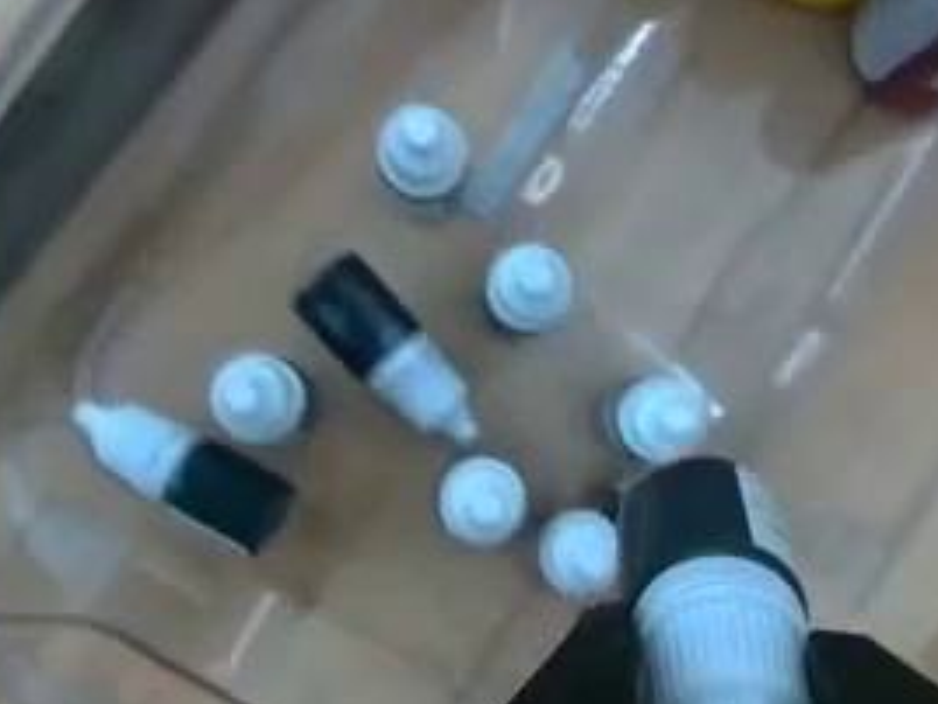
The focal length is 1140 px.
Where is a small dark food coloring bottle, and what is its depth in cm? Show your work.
Pixel: (176, 464)
Edge pixels: (73, 410), (283, 523)
Size in pixels = √((283 - 73)² + (523 - 410)²) = 238 px
Actual size ≈ 5.1 cm
Distance from the camera = focal length × actual size / size in pixels = 1140 × 5.1 / 238 = 24.4 cm
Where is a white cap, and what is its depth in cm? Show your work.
Pixel: (477, 492)
Edge pixels: (439, 500), (526, 500)
Size in pixels = 526 - 439 = 87 px
Actual size ≈ 1.8 cm
Distance from the camera = focal length × actual size / size in pixels = 1140 × 1.8 / 87 = 23.6 cm
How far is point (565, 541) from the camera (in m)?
0.234
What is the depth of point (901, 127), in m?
0.286
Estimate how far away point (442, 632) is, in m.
0.273
